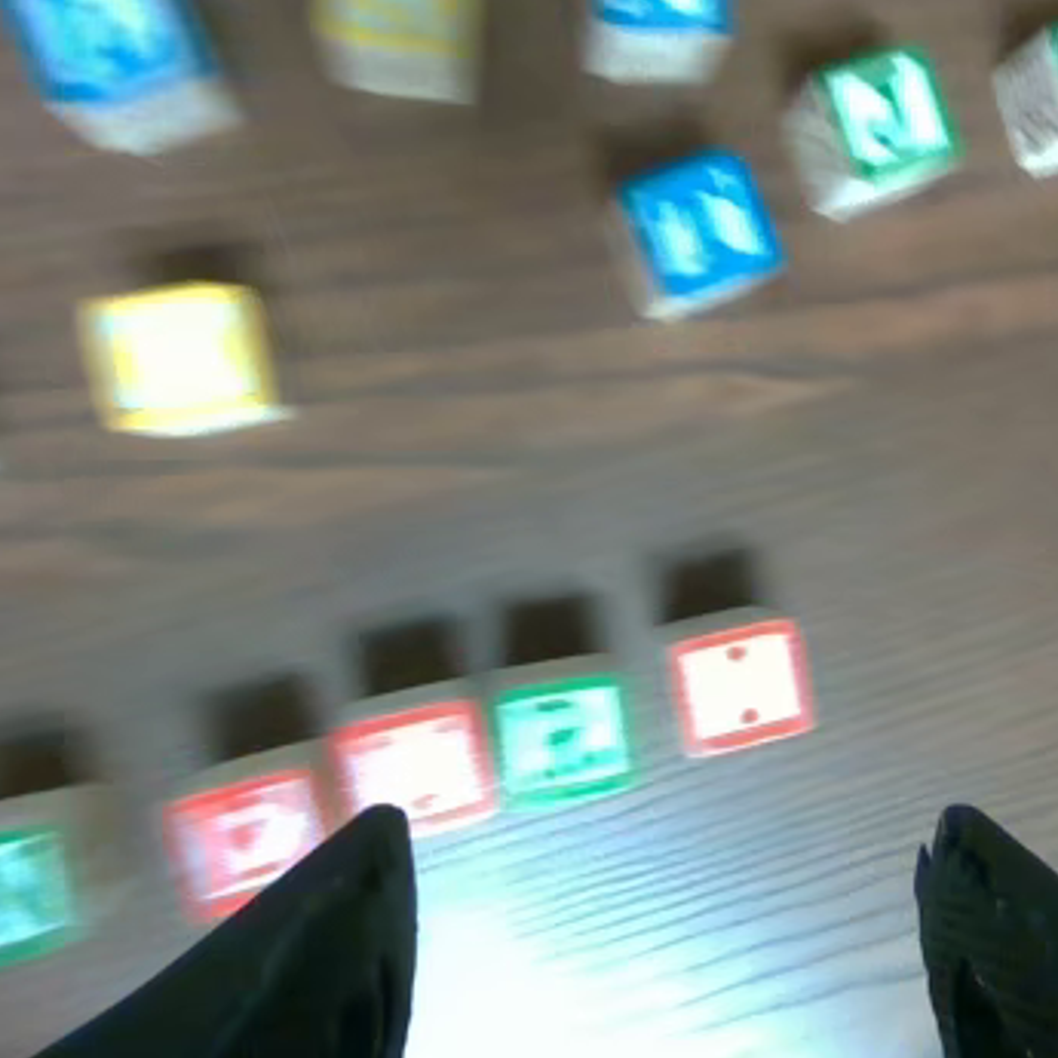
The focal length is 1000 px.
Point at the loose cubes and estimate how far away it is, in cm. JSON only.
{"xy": [694, 222], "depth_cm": 24.6}
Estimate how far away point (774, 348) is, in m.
0.281
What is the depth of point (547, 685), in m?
0.243
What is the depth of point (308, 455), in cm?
25.9
